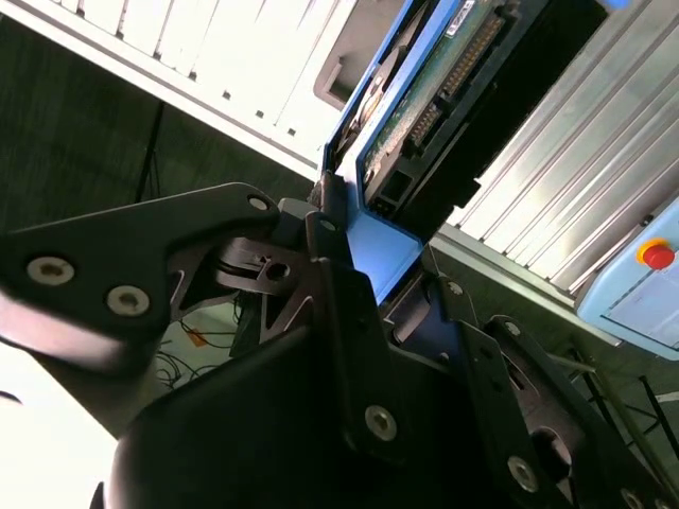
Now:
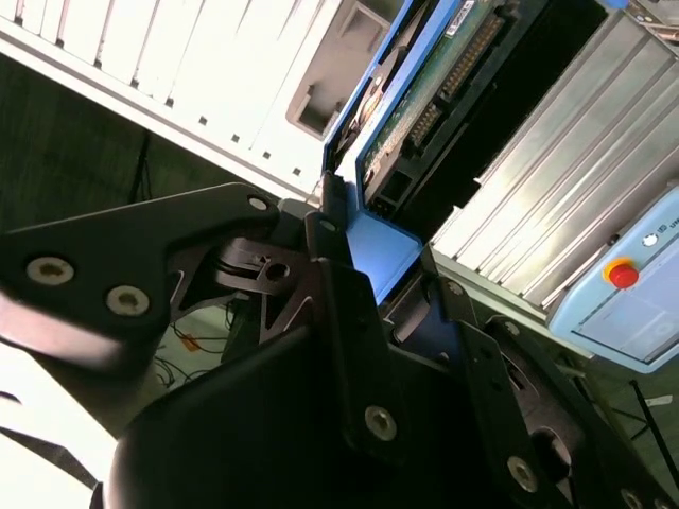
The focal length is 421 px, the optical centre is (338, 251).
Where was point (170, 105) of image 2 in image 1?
[193, 78]
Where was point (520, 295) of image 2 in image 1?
[547, 279]
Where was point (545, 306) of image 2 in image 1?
[573, 291]
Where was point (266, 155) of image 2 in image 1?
[291, 132]
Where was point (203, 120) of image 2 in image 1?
[226, 94]
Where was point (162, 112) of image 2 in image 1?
[184, 86]
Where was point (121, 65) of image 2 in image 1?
[143, 36]
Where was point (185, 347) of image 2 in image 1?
[191, 342]
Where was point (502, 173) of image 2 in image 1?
[533, 151]
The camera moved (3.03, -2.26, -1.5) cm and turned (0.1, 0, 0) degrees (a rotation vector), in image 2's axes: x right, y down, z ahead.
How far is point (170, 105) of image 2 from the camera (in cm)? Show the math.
Match in image 1: (193, 78)
Lens distortion: small
Corrected for the turn = (193, 78) rotated by (-0.1, 0, 0) degrees = (193, 79)
Disparity in y = 79 − 105 = -26 px
Pixels from centre = 79 − 251 = -172 px
Depth = (focal length × move down − pixels from centre × move ahead) ÷ disparity = (421 × (-2.26) − (-172) × (-1.5)) ÷ (-26) = (-951.46 − 258) ÷ (-26) = -1209.46 ÷ (-26) = 46.5 cm
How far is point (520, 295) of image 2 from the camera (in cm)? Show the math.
Match in image 1: (547, 279)
Lens distortion: small
Corrected for the turn = (547, 279) rotated by (-0.1, 0, 0) degrees = (547, 280)
Disparity in x = 547 − 520 = 27 px
Pixels from centre = 547 − 338 = 209 px
Depth = (focal length × move right − pixels from centre × move ahead) ÷ disparity = (421 × 3.03 − 209 × (-1.5)) ÷ 27 = (1275.63 − (-313.5)) ÷ 27 = 1589.13 ÷ 27 = 58.9 cm
